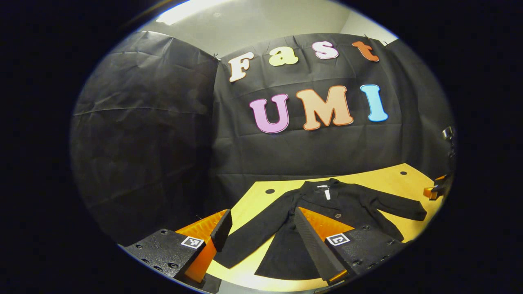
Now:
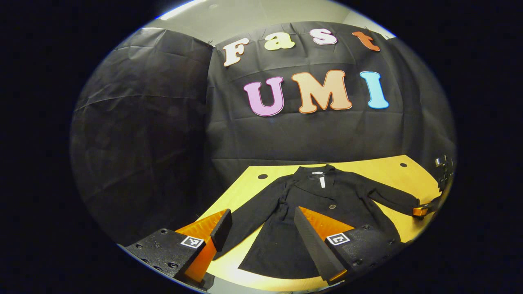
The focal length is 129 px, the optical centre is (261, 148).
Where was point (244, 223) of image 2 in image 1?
[256, 234]
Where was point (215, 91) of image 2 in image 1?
[221, 106]
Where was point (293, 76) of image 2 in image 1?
[298, 94]
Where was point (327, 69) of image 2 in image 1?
[330, 85]
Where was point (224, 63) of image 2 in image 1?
[230, 79]
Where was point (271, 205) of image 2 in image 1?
[281, 217]
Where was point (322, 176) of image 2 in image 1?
[327, 189]
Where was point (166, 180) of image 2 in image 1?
[175, 194]
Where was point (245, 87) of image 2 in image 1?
[251, 104]
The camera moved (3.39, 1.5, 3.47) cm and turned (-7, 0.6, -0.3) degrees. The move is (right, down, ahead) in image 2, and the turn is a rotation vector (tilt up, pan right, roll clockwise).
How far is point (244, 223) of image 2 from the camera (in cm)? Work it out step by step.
Match in image 1: (256, 234)
Lens distortion: too large to triangulate
Estimated depth ≈ 33.8 cm
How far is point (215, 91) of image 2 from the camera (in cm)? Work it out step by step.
Match in image 1: (221, 106)
Lens distortion: too large to triangulate
Estimated depth ≈ 93.2 cm
